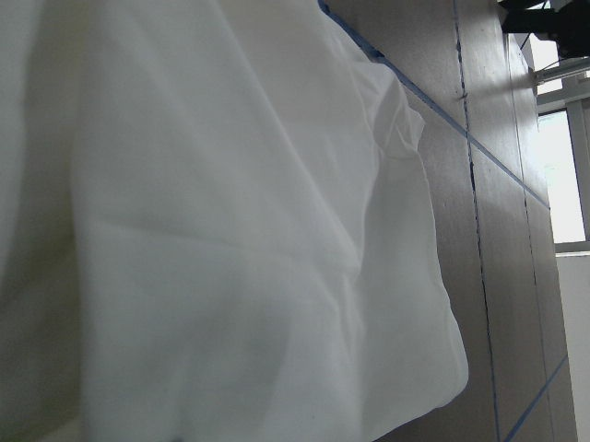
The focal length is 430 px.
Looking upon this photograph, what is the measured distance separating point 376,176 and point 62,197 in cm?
22.3

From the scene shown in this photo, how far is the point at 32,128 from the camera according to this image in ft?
0.430

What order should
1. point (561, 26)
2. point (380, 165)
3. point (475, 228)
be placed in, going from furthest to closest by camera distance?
point (475, 228), point (561, 26), point (380, 165)

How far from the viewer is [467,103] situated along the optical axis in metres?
0.598

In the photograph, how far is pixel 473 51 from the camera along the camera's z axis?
666 mm

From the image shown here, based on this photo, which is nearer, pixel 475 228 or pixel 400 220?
pixel 400 220

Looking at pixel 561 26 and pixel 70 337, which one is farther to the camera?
pixel 561 26

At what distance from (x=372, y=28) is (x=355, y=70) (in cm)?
8.7

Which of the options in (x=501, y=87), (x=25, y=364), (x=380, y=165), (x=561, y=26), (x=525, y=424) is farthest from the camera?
(x=501, y=87)

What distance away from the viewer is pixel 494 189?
0.665 m

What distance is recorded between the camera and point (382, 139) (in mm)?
327

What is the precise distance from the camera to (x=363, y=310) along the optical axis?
0.909 ft

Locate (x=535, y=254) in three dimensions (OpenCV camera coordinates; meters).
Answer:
(0.499, 0.065, 0.891)

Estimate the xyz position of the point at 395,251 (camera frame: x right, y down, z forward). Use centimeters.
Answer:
(7.5, 2.1, 32.0)

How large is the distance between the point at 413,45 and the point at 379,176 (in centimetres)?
20.3

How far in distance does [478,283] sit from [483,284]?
2.1cm

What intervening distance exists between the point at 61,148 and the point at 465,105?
1.839 ft

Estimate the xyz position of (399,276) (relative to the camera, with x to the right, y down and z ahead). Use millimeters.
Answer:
(77, 39, 317)

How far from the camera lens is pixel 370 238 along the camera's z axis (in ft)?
0.975

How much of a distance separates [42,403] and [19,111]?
87 millimetres

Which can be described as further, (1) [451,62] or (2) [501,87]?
(2) [501,87]

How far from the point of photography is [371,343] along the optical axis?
280 millimetres

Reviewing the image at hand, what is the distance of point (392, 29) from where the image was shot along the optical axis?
399 millimetres
